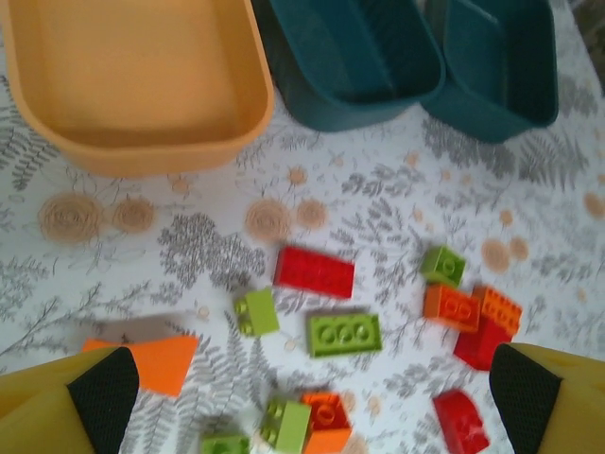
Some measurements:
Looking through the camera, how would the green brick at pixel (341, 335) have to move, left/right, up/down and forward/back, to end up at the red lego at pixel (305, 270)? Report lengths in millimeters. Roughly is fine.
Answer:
29 to the left, 54 up and 4 back
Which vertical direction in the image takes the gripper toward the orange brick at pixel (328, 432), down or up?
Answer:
down
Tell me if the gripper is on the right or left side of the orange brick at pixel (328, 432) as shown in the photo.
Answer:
left
